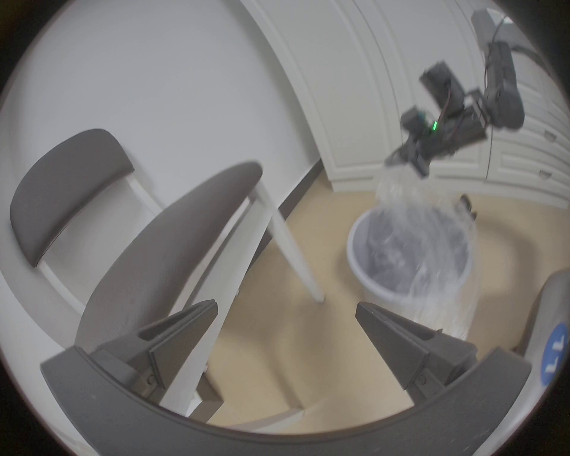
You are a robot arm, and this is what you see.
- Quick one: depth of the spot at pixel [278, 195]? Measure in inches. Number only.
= 32.7
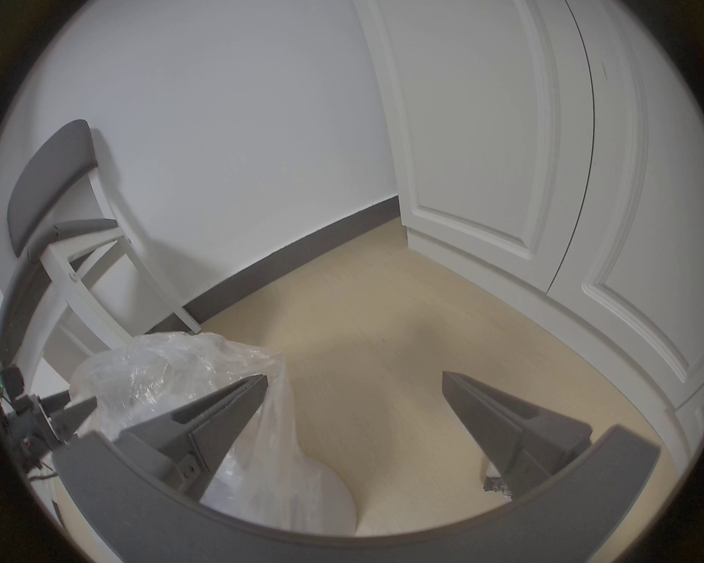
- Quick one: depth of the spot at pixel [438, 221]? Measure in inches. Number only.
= 15.9
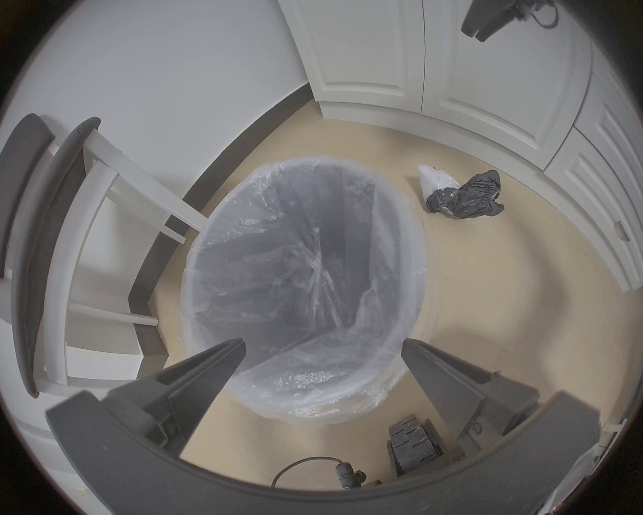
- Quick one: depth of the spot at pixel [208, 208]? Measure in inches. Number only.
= 23.1
